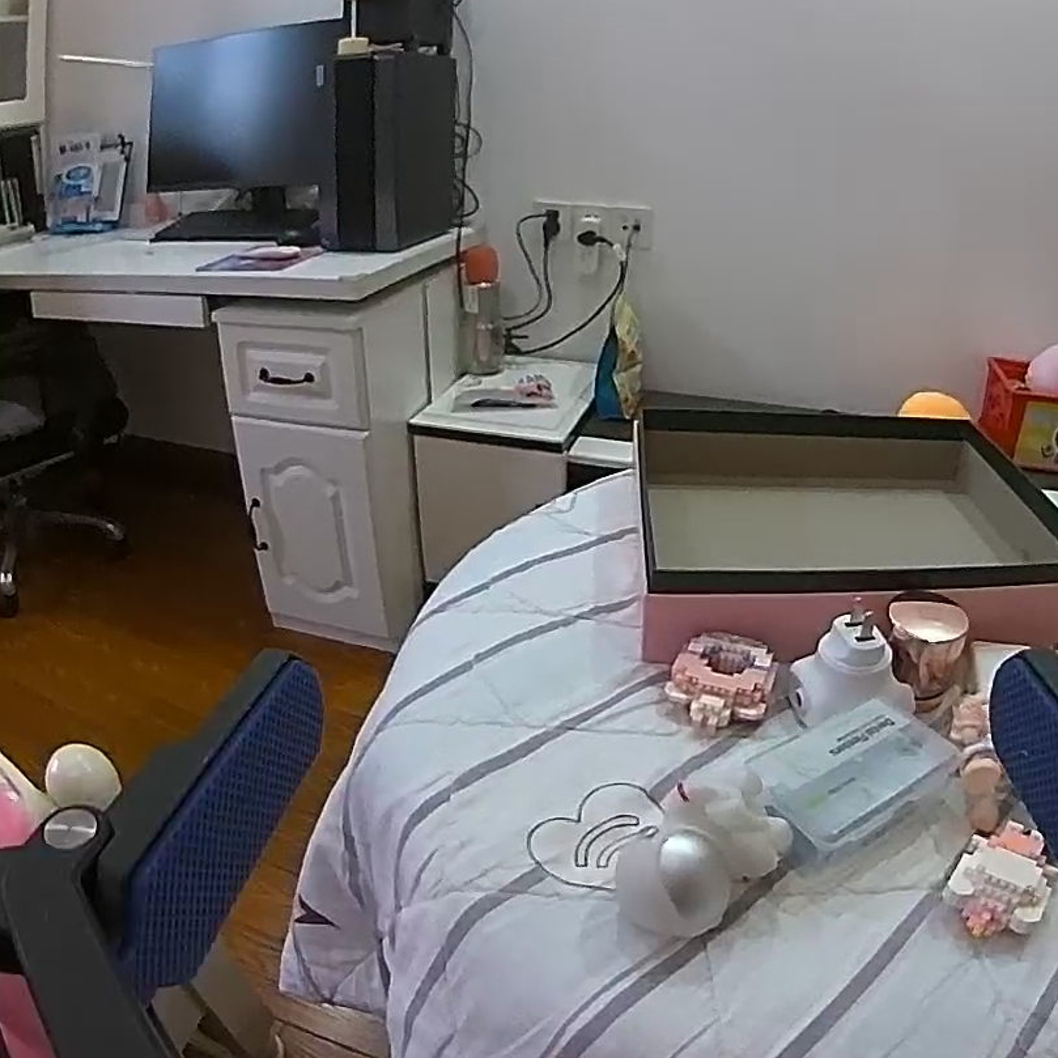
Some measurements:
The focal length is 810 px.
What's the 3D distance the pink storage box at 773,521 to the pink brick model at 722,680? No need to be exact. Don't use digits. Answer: Twenty-one centimetres
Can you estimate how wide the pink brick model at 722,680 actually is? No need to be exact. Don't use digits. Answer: Five centimetres
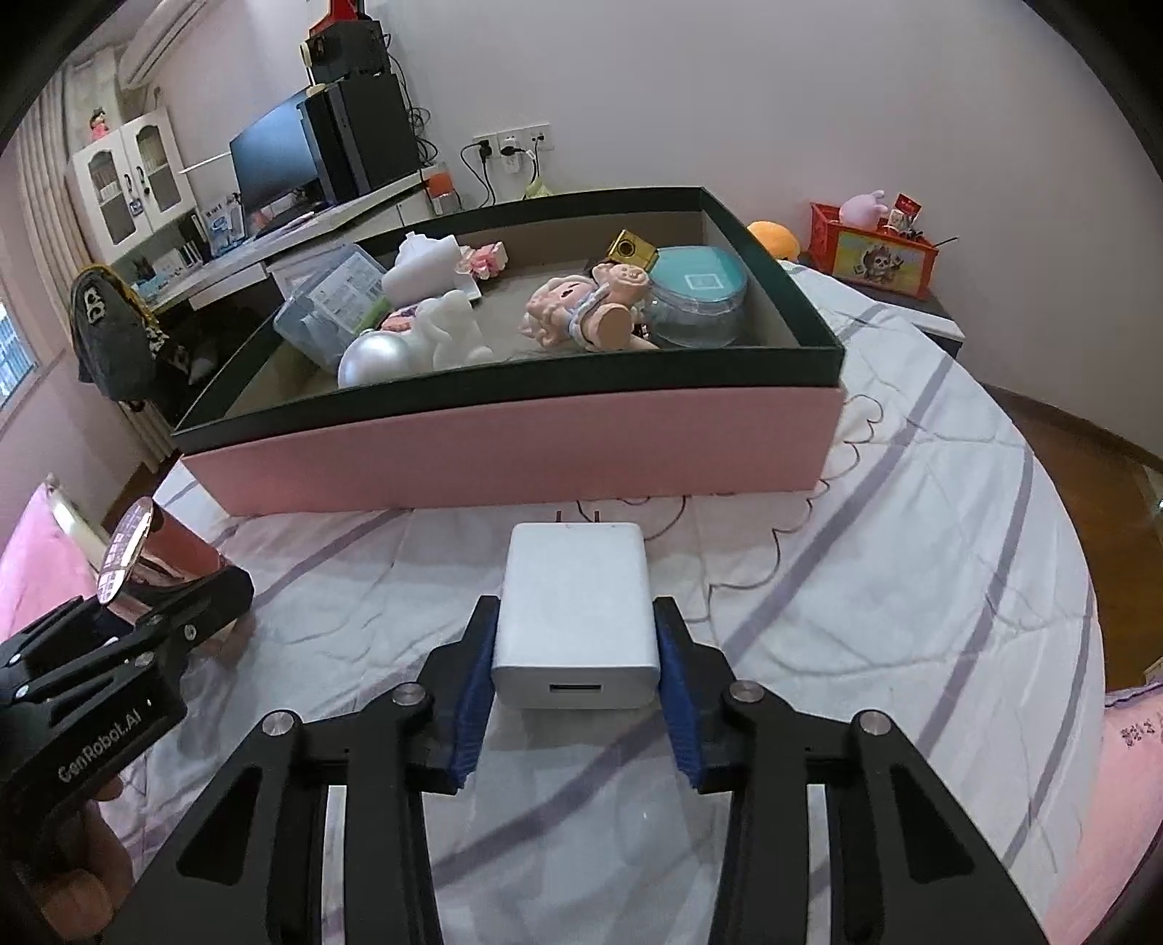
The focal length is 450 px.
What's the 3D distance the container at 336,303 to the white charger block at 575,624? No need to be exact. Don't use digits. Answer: Twenty-four centimetres
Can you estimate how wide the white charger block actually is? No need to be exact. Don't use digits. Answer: Four centimetres
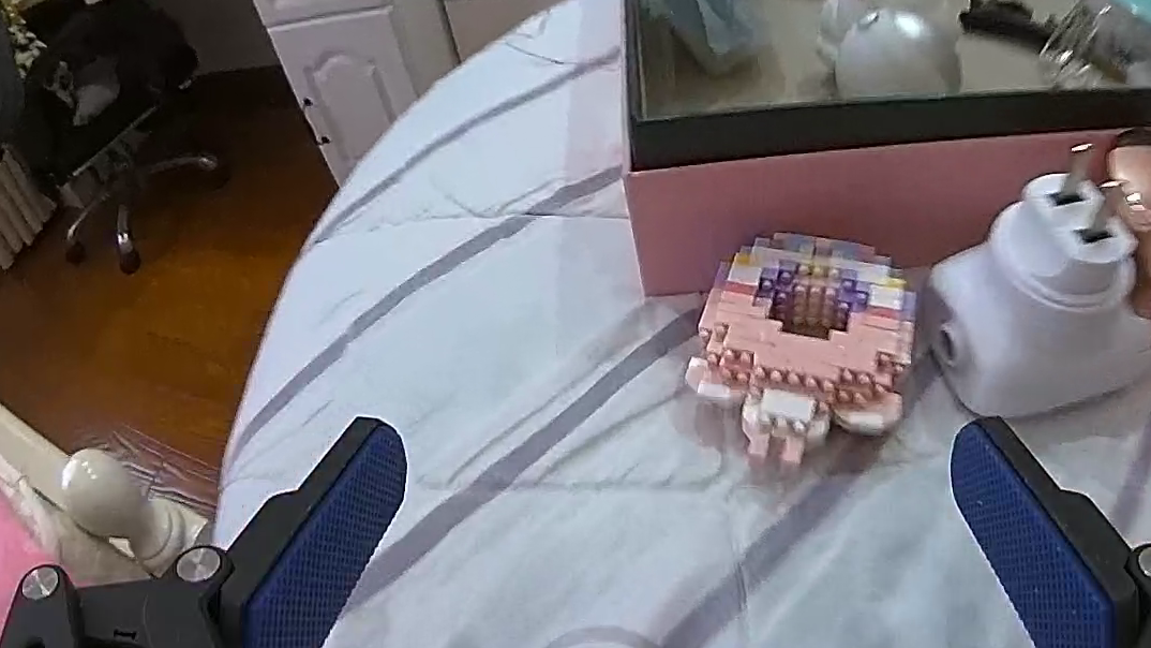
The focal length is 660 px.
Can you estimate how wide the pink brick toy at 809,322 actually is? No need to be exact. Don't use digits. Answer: Five centimetres
